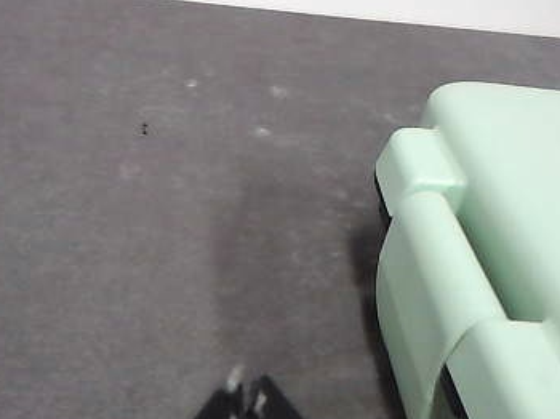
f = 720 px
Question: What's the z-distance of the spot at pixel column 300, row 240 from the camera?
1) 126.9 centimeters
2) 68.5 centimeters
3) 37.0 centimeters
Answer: 3) 37.0 centimeters

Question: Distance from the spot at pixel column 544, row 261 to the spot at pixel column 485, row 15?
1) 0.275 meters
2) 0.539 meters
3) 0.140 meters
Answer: 2) 0.539 meters

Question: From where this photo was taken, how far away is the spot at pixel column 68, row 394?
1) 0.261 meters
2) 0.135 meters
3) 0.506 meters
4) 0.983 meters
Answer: 1) 0.261 meters

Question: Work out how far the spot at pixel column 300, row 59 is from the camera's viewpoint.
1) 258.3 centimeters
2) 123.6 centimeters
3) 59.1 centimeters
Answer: 3) 59.1 centimeters

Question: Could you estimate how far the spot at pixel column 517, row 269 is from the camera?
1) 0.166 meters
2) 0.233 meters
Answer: 2) 0.233 meters

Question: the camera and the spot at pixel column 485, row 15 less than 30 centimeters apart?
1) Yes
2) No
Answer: 2) No

